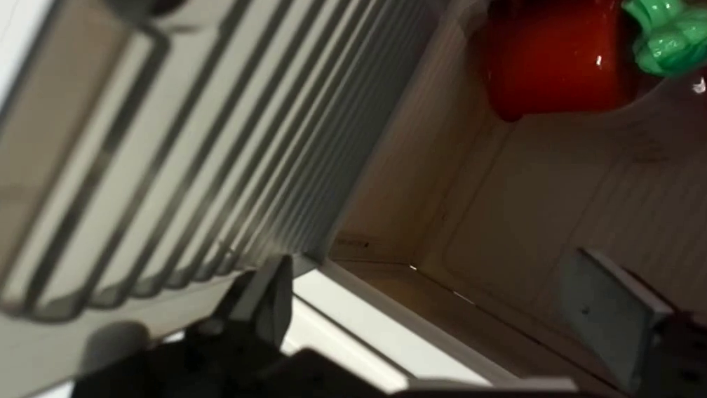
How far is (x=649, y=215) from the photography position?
16.80 inches

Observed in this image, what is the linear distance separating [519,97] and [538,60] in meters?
0.032

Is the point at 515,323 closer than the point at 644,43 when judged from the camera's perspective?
No

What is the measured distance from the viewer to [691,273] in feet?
1.363

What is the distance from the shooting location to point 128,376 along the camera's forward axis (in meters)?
0.094

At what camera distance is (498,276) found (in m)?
0.474

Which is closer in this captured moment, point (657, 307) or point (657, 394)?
point (657, 394)

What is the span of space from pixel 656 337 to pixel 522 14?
283 mm

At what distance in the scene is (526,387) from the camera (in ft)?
0.327

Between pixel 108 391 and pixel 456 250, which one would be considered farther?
pixel 456 250

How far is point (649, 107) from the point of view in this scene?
35.9 centimetres

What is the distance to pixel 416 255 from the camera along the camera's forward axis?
496 millimetres

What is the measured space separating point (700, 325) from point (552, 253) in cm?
35.1

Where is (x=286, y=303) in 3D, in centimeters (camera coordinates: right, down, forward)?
(-1.9, 3.0, 14.6)

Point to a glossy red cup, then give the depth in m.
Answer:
(548,57), 0.339 m

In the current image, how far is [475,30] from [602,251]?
21.6cm

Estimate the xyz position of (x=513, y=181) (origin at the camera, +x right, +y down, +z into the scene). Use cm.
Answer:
(14.1, -1.6, 46.6)

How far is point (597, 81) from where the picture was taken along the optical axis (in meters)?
0.331
